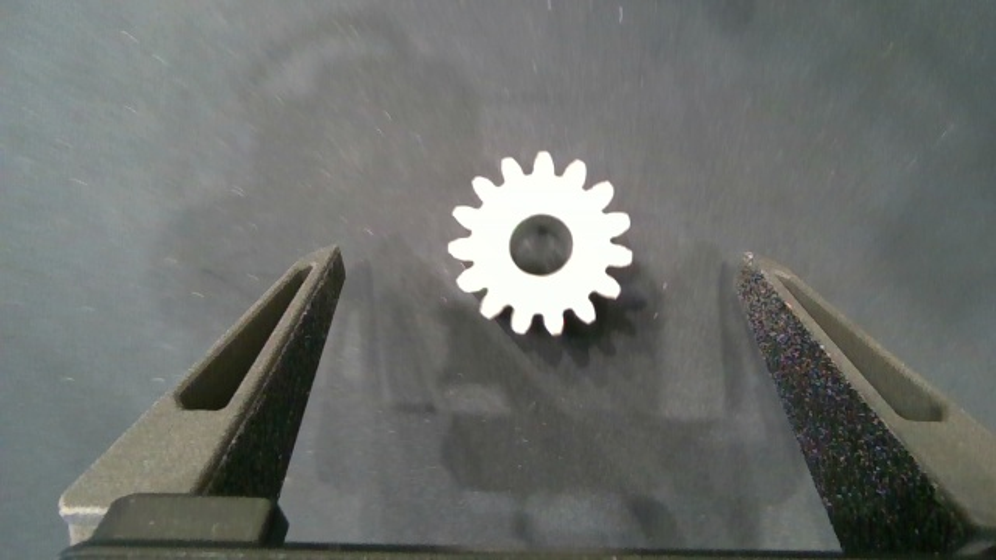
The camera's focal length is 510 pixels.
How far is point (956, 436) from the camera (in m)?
0.073
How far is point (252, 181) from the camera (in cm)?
14.5
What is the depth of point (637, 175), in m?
0.142
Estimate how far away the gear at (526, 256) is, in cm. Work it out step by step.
True size ≈ 4.0 cm
Edges: (481, 302), (601, 182)
Apparent size = sqrt((601 - 481)^2 + (302 - 182)^2) = 170 px
Distance = focal length * true size / apparent size = 510 * 4.0 / 170 = 12.0 cm
